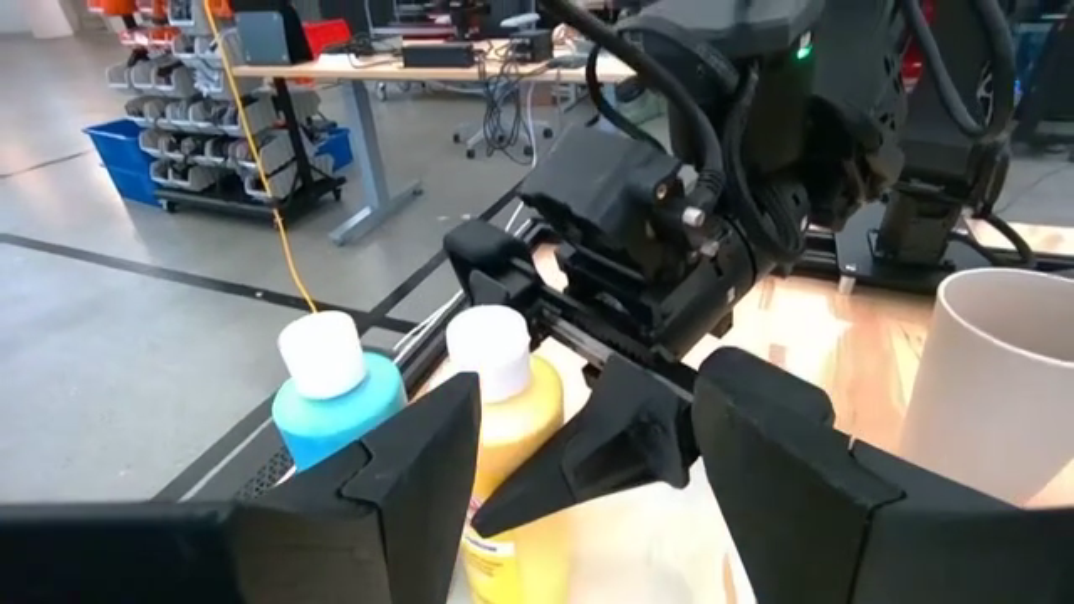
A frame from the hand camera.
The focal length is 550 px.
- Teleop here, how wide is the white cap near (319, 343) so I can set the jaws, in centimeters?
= 2.6
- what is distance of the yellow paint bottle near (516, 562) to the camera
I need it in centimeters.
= 21.9
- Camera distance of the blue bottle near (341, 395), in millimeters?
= 197
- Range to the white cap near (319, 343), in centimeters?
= 19.1
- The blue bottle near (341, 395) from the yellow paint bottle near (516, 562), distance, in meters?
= 0.098
